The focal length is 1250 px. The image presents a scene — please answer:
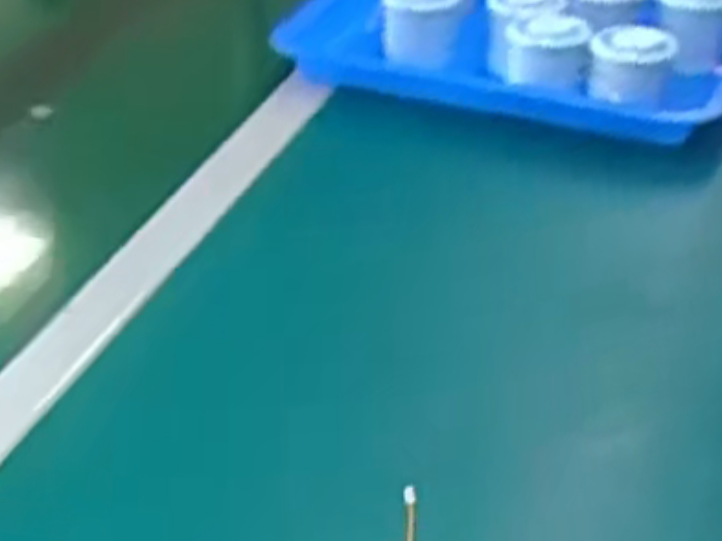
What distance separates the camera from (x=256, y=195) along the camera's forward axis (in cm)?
87.9

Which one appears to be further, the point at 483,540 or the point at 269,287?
the point at 483,540

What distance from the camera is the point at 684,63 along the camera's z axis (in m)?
0.946

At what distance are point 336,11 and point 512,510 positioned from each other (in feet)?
1.374

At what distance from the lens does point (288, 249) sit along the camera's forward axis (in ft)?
2.854

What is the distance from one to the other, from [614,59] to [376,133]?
0.171 metres

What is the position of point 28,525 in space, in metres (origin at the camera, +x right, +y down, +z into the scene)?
(-0.189, 0.145, 0.690)

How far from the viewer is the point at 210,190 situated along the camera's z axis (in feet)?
2.910

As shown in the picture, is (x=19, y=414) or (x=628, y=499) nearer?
(x=19, y=414)

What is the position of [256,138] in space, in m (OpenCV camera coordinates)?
(-0.076, -0.096, 0.921)

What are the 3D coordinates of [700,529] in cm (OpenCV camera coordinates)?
(26.7, 20.5, 101.6)

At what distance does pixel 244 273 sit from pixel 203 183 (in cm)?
7.8

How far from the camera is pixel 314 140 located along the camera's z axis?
93.6cm

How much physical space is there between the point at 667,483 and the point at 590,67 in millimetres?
326

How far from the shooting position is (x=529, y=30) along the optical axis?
0.969 m

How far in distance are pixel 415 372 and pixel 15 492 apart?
1.155 feet

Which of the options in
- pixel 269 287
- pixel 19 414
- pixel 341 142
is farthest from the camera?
pixel 341 142

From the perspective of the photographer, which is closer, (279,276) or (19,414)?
(19,414)

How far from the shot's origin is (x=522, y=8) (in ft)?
3.286

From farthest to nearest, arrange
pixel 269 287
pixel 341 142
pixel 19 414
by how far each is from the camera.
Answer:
1. pixel 341 142
2. pixel 269 287
3. pixel 19 414

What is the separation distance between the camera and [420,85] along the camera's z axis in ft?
3.200

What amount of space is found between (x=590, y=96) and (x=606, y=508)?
320mm

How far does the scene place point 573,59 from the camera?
939 mm
